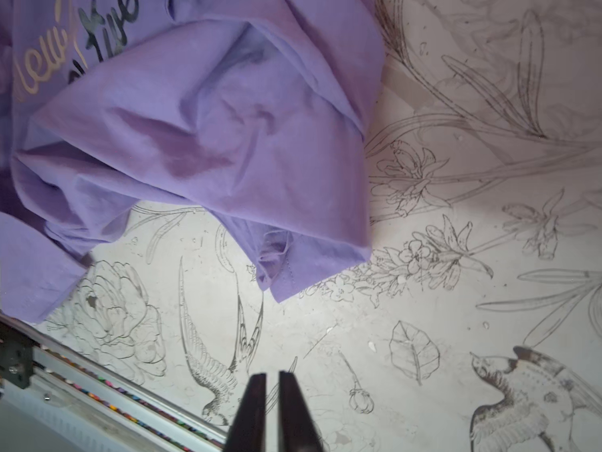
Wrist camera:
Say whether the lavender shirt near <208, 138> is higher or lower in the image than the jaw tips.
higher

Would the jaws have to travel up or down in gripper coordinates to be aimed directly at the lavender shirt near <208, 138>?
up

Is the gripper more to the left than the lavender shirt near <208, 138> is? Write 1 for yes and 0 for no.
0

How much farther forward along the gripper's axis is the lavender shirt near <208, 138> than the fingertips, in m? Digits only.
0.127

